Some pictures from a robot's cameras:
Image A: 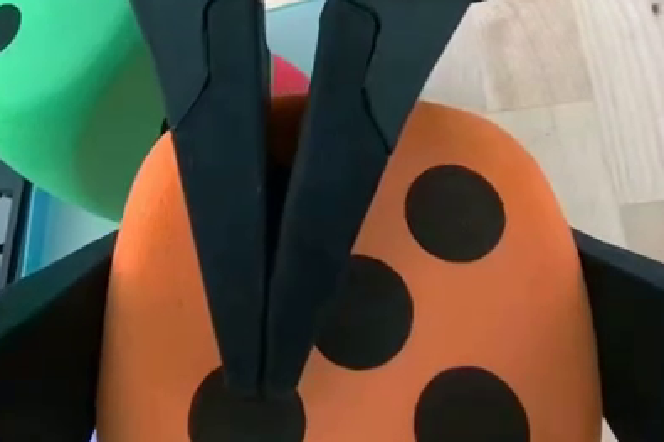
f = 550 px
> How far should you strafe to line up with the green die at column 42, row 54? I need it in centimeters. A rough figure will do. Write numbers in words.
Left seven centimetres.
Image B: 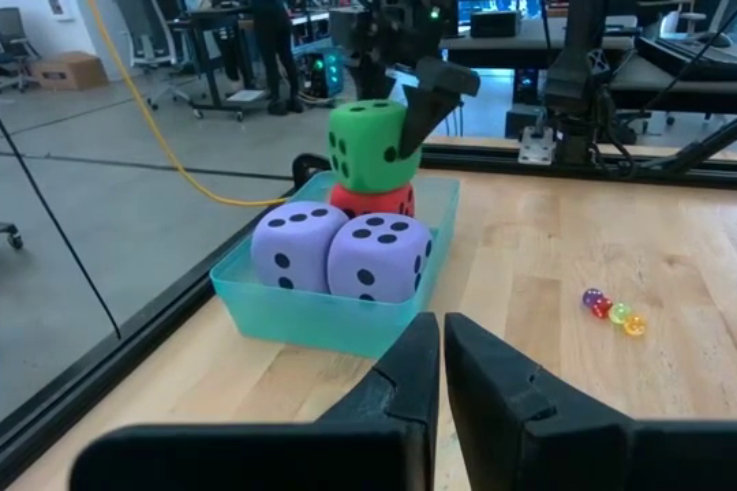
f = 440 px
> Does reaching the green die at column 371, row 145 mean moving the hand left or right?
Left.
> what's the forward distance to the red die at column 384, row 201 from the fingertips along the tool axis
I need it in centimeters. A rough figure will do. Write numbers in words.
Thirty-six centimetres.
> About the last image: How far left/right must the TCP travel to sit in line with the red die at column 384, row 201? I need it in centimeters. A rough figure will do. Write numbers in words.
Left three centimetres.
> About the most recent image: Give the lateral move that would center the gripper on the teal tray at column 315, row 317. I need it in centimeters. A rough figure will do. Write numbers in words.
Left eight centimetres.
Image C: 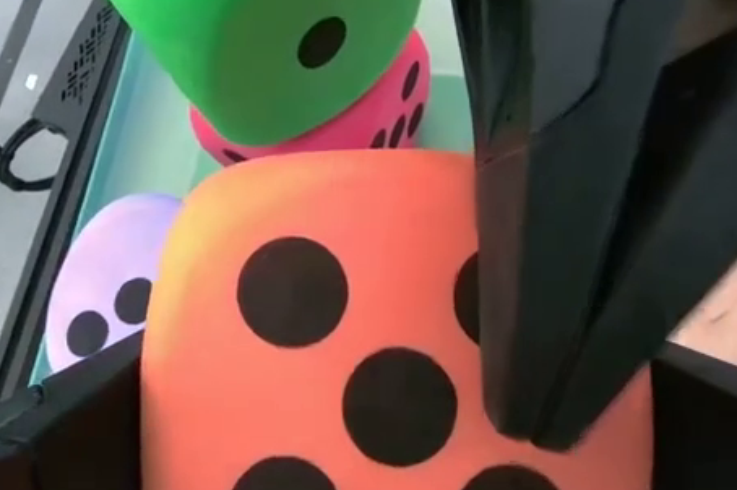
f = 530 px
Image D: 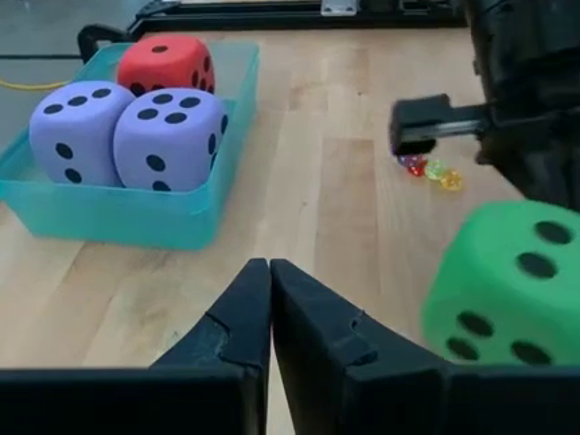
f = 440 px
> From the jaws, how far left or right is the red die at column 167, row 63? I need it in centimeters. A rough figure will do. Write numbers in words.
Left seven centimetres.
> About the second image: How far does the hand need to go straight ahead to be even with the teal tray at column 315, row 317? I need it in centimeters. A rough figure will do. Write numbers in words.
Twenty-two centimetres.
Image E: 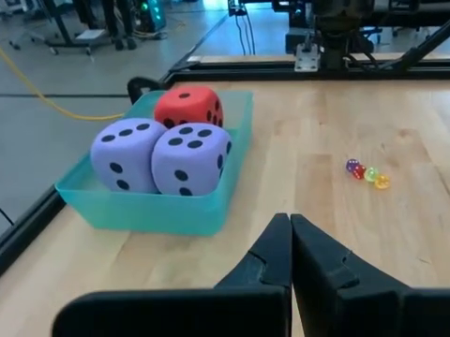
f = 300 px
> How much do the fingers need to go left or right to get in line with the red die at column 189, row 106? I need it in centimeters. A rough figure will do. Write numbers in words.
Left eleven centimetres.
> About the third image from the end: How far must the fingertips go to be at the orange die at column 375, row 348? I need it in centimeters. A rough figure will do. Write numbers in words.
Three centimetres.
